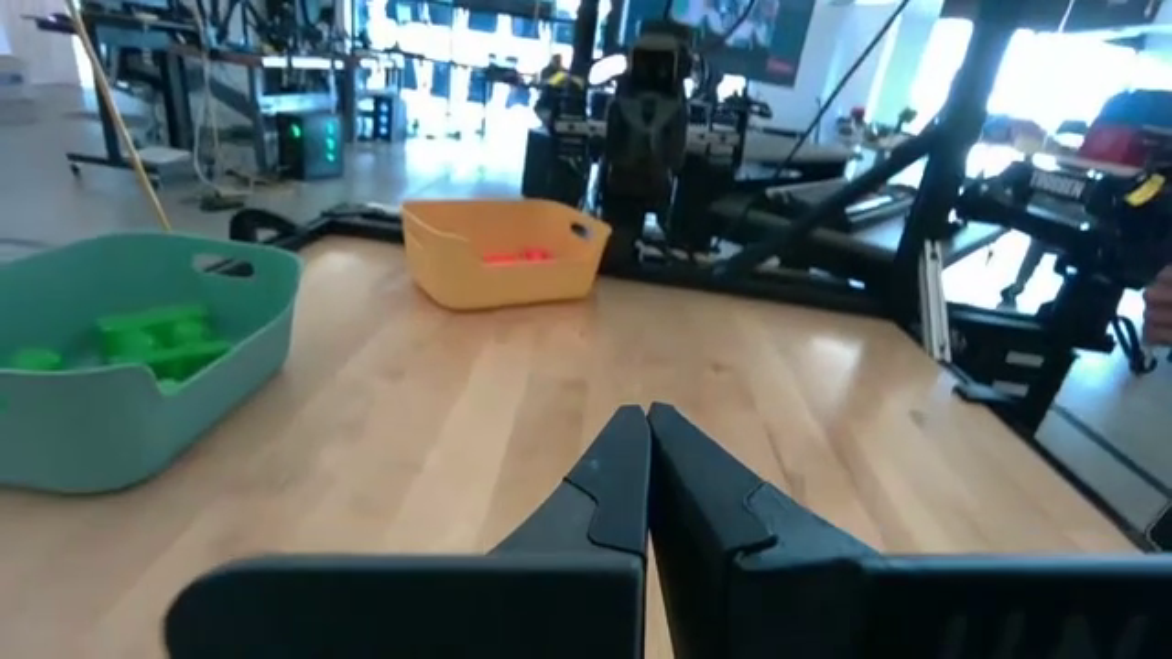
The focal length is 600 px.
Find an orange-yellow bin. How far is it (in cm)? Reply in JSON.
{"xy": [466, 277], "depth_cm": 55.6}
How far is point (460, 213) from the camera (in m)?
0.663
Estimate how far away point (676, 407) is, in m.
0.469
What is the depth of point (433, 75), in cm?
468.2
